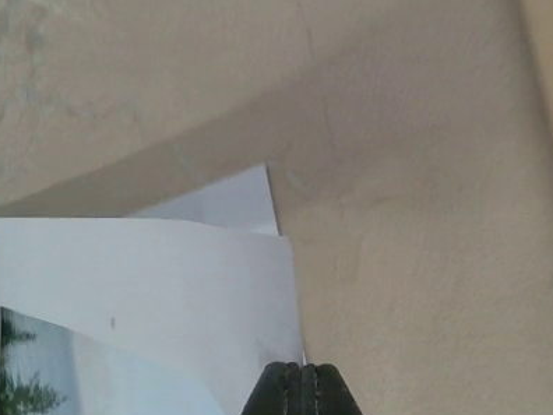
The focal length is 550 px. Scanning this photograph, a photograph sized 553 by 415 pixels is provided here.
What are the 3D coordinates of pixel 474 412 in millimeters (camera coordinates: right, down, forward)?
(72, 75, 196)

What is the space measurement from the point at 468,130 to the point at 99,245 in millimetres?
195

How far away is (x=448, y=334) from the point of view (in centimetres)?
20.3

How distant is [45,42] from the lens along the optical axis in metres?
0.335

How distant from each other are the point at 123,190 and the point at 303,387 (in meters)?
0.228

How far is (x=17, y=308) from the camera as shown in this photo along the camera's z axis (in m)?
0.320

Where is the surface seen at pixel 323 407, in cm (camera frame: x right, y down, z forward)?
(0.6, 2.7, 7.3)

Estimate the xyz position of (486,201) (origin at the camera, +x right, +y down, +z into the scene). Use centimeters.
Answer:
(7.9, -0.2, 20.1)

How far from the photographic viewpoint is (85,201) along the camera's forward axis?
303mm

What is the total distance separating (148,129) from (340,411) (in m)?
0.237

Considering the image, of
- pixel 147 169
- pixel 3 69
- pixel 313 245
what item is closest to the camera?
pixel 313 245

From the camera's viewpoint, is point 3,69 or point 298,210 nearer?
point 298,210

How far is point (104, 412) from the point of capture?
27.9cm

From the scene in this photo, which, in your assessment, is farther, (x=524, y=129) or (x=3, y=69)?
(x=3, y=69)

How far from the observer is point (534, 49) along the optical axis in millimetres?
198

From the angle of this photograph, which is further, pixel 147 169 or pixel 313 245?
pixel 147 169

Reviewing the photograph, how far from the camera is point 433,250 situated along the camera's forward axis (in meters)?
0.209

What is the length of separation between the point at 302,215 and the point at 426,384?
0.085m

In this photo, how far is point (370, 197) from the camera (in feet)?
0.734

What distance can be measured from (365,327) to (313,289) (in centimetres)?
2.7

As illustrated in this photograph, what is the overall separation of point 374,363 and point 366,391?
12mm

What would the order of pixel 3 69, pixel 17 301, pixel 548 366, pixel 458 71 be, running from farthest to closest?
pixel 3 69, pixel 17 301, pixel 458 71, pixel 548 366

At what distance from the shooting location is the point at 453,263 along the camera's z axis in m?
0.205
